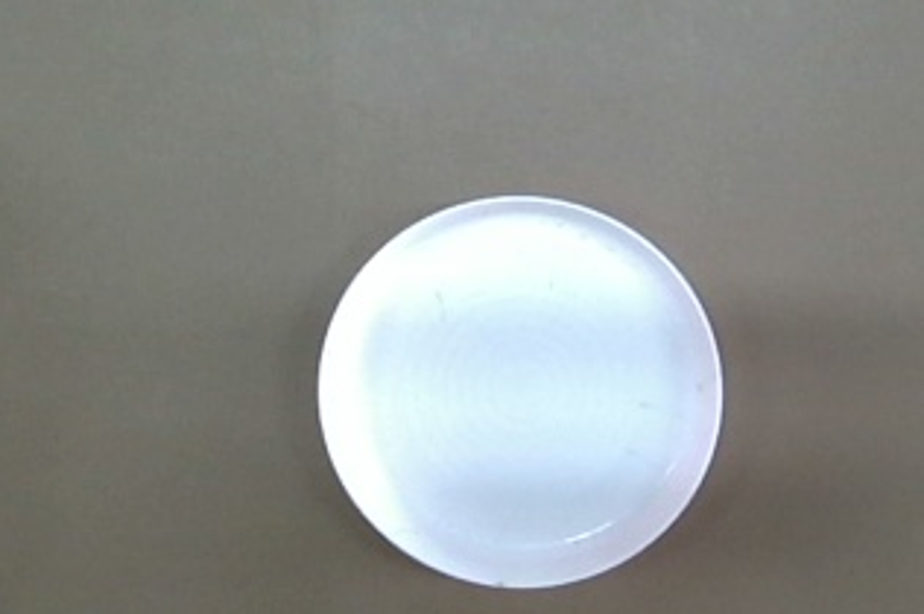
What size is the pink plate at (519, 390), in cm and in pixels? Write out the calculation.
Actual span ~ 18.7 cm
Opposite edges: (380, 251), (663, 534)
Span in pixels = sqrt((663 - 380)**2 + (534 - 251)**2) = 400 px
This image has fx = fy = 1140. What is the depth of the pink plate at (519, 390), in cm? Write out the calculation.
Distance = focal length * actual span / span in pixels = 1140 * 18.7 / 400 = 53.3 cm
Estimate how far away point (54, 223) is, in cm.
52.0
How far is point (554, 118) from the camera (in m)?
0.516
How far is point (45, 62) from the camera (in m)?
0.506
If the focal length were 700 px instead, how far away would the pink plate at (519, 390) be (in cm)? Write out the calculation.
Distance = focal length * actual span / span in pixels = 700 * 18.7 / 400 = 32.7 cm
